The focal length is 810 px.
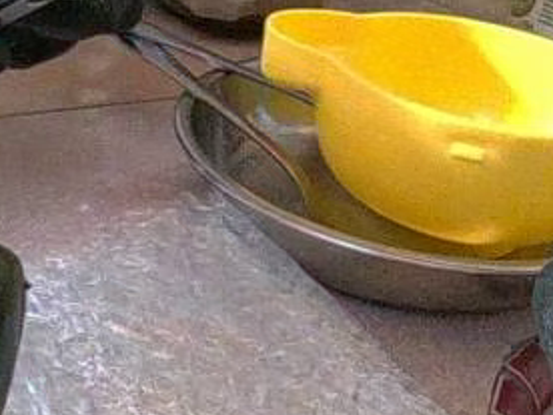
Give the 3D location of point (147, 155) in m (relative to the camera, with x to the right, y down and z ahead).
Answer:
(-0.049, -0.020, 0.303)

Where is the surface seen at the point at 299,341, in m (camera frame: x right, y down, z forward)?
(0.005, 0.033, 0.199)

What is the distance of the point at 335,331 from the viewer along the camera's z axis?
0.670 ft

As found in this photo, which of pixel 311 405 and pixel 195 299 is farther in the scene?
pixel 195 299

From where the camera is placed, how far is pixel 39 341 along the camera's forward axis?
0.186 metres

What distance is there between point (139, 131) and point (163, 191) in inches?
2.04

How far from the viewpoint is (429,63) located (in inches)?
12.25

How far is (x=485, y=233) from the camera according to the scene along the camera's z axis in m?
0.248

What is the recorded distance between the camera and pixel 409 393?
7.41 inches

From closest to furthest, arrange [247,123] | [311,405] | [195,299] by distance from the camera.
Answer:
[311,405]
[195,299]
[247,123]

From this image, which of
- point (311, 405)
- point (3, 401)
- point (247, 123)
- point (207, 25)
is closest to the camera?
point (3, 401)

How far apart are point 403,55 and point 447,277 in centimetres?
10.7

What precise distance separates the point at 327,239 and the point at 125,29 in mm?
110

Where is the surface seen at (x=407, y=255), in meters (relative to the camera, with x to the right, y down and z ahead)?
(0.036, 0.013, 0.228)

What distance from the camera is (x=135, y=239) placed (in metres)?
0.232

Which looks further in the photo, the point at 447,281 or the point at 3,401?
the point at 447,281

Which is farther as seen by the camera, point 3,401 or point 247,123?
point 247,123

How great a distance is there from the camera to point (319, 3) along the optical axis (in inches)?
17.02

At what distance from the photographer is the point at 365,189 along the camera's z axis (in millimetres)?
257

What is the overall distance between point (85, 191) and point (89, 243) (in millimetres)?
48

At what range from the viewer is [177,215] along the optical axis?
24.4cm

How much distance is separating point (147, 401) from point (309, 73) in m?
0.130

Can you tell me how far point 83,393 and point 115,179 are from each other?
0.122 metres
